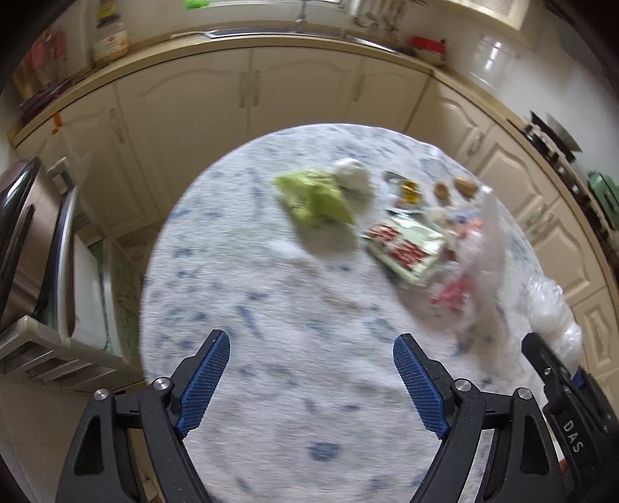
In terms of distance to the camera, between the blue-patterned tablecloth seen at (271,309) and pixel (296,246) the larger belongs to pixel (296,246).
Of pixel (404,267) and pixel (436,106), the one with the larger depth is pixel (436,106).
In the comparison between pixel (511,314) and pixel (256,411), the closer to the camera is pixel (256,411).
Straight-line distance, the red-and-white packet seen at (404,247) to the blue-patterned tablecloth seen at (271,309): 13 centimeters.
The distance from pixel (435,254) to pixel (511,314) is 16 centimeters.
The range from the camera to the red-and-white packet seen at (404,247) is 21 centimeters.
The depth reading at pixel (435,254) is 20 centimeters.
